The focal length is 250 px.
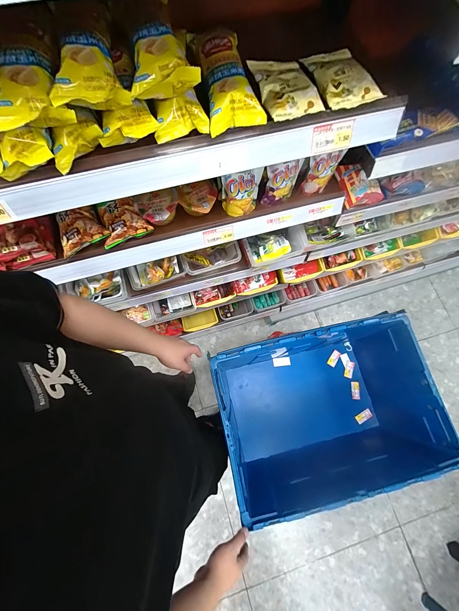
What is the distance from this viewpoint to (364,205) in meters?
0.66

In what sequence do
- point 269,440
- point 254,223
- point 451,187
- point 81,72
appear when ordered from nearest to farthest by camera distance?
point 81,72, point 254,223, point 451,187, point 269,440

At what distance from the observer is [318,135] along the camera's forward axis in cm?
39.1

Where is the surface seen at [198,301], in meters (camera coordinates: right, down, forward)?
(-0.121, -0.015, 0.967)

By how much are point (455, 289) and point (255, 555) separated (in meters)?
1.92

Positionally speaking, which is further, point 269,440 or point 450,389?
point 450,389

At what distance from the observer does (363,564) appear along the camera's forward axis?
45.55 inches

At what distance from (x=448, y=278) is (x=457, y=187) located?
1228mm

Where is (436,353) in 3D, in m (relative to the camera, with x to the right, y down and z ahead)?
(1.245, 0.292, 1.480)

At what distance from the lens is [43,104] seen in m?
0.27

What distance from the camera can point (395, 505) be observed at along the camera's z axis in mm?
1226

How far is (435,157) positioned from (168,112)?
0.56 meters

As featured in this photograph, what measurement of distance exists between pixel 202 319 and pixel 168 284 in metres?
0.45

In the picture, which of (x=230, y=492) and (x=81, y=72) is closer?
(x=81, y=72)

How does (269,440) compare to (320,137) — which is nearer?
(320,137)

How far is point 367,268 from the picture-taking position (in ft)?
4.42

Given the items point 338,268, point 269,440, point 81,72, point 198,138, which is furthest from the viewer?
point 338,268

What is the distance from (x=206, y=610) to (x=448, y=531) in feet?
4.83

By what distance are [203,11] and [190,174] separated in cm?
24.6

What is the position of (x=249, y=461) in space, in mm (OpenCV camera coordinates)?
(70, 547, 858)

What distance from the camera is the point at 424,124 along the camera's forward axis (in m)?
0.49

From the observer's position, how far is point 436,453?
26.33 inches

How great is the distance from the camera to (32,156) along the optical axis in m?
0.31
